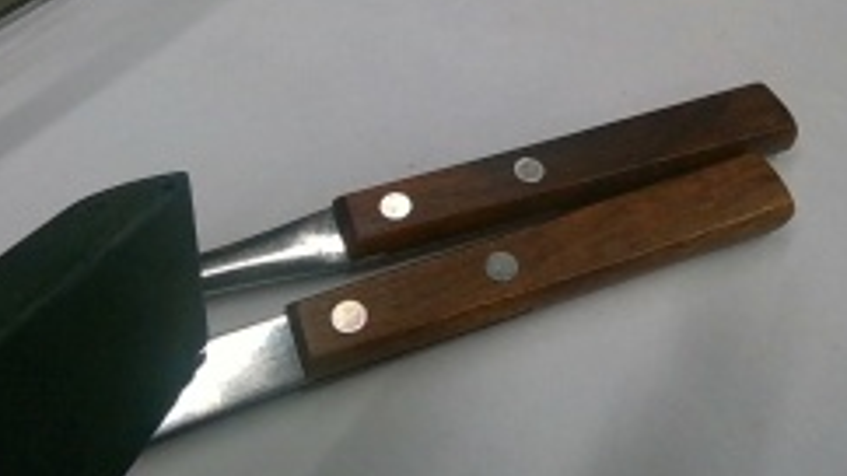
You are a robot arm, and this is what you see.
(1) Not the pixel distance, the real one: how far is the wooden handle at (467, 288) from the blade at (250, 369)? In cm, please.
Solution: Approximately 3.8 centimetres.
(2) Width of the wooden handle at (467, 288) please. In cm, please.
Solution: Approximately 1.3 centimetres.
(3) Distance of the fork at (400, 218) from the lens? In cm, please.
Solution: Roughly 14.0 centimetres from the viewpoint.
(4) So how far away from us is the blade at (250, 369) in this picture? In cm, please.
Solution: 12.6 centimetres or so.
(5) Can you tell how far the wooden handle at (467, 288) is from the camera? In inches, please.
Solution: Its depth is about 5.3 inches.
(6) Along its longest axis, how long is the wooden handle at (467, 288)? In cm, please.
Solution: My estimate is 9.8 centimetres.
